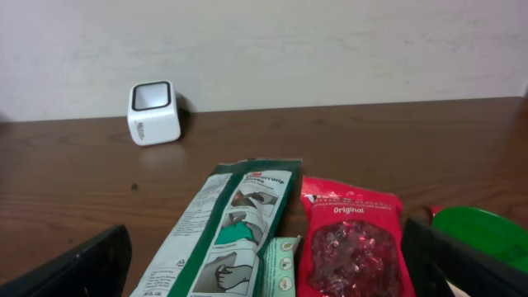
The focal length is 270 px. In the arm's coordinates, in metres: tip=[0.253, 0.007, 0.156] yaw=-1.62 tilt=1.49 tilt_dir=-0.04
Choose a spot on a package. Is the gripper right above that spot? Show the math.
Package: pixel (206, 264)
Where the gripper would land: below the image
Error right in the image ≈ -0.061 m
Error up in the image ≈ 0.092 m
Image right, in the arm's axes = (cos(yaw), sin(yaw)) = (cos(-1.62), sin(-1.62)) = (-0.049, -0.999)
Image up, in the arm's axes = (-sin(yaw), cos(yaw)) = (0.999, -0.049)
Move = error right * image right + error up * image up = -0.061 * (-0.049, -0.999) + 0.092 * (0.999, -0.049) = (0.095, 0.056) m
Target = tip + move = (0.253, 0.007) + (0.095, 0.056) = (0.348, 0.063) m
Distance to move = sqrt(0.095^2 + 0.056^2) = 0.110 m
Lined up (within 0.02 m)? 0.110 >= 0.02, so no
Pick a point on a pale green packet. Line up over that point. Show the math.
Pale green packet: pixel (283, 247)
Where the gripper would land: below the image
Error right in the image ≈ 0.010 m
Error up in the image ≈ 0.110 m
Image right, in the arm's axes = (cos(yaw), sin(yaw)) = (cos(-1.62), sin(-1.62)) = (-0.049, -0.999)
Image up, in the arm's axes = (-sin(yaw), cos(yaw)) = (0.999, -0.049)
Move = error right * image right + error up * image up = 0.010 * (-0.049, -0.999) + 0.110 * (0.999, -0.049) = (0.109, -0.015) m
Target = tip + move = (0.253, 0.007) + (0.109, -0.015) = (0.362, -0.008) m
Distance to move = sqrt(0.109^2 + (-0.015)^2) = 0.110 m
Lined up before the move (within 0.02 m)? 0.110 >= 0.02, so no
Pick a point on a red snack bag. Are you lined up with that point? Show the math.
Red snack bag: pixel (352, 264)
Where the gripper would land: below the image
Error right in the image ≈ 0.070 m
Error up in the image ≈ 0.091 m
Image right, in the arm's axes = (cos(yaw), sin(yaw)) = (cos(-1.62), sin(-1.62)) = (-0.049, -0.999)
Image up, in the arm's axes = (-sin(yaw), cos(yaw)) = (0.999, -0.049)
Move = error right * image right + error up * image up = 0.070 * (-0.049, -0.999) + 0.091 * (0.999, -0.049) = (0.087, -0.074) m
Target = tip + move = (0.253, 0.007) + (0.087, -0.074) = (0.340, -0.067) m
Distance to move = sqrt(0.087^2 + (-0.074)^2) = 0.114 m
Lined up (within 0.02 m)? 0.114 >= 0.02, so no
